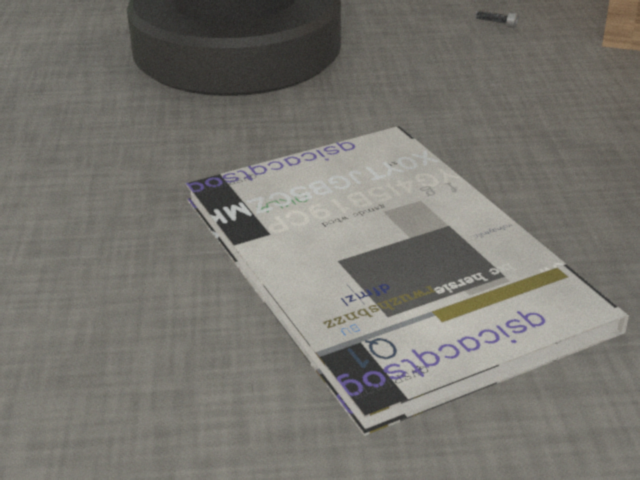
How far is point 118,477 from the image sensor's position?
0.34m

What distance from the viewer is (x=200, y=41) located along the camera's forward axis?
0.55m

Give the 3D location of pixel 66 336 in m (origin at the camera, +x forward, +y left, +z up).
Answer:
(0.398, 0.101, -0.038)

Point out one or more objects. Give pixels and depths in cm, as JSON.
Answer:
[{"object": "bolt", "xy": [498, 18], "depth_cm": 63.9}]

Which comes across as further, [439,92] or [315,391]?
[439,92]

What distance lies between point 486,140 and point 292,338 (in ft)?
0.61

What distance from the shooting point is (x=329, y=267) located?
417mm

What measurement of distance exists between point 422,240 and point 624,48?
25.7cm

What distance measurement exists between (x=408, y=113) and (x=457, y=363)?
0.697ft

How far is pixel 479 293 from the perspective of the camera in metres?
0.40

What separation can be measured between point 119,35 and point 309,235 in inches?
10.54

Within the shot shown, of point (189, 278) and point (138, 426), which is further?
point (189, 278)

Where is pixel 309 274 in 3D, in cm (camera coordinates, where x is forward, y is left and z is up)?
(41.3, 0.4, -1.4)

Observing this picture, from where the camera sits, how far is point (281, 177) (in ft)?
1.56

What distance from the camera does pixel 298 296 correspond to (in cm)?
40.1

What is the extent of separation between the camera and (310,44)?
0.56m

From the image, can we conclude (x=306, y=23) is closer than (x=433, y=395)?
No

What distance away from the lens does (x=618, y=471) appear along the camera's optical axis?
13.29 inches
